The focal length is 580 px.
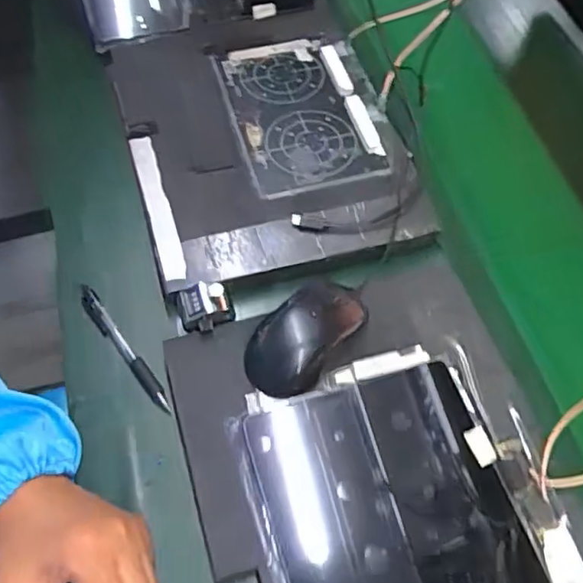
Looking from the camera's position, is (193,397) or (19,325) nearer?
(193,397)

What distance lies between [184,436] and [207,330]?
0.085m

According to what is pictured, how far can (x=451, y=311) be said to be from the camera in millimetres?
500

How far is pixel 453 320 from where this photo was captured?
49.6 cm

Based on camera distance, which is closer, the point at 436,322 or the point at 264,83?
the point at 436,322

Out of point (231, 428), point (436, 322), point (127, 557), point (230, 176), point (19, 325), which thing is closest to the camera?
point (127, 557)

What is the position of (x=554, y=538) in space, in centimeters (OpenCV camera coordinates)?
(18.4, 17.3, 40.4)

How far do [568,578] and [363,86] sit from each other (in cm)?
49.8

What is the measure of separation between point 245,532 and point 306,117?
0.405 m

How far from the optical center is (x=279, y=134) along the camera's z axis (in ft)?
1.930

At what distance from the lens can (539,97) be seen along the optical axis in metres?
0.914

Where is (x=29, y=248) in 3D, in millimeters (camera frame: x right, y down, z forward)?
(-372, -61, 828)

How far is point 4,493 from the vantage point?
38.6 cm

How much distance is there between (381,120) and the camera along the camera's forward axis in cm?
60.7

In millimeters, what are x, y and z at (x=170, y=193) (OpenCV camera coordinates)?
(-115, -94, 558)

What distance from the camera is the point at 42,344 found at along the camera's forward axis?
100.9cm

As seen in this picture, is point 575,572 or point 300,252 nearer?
point 575,572

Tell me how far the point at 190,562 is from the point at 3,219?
43.5 centimetres

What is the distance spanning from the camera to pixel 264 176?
1.862 feet

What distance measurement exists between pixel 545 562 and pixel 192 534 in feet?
0.850

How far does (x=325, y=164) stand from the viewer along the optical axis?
22.46 inches

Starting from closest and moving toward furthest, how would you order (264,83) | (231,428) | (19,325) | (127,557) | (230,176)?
(127,557), (231,428), (230,176), (264,83), (19,325)

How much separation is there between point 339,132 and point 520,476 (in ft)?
1.189
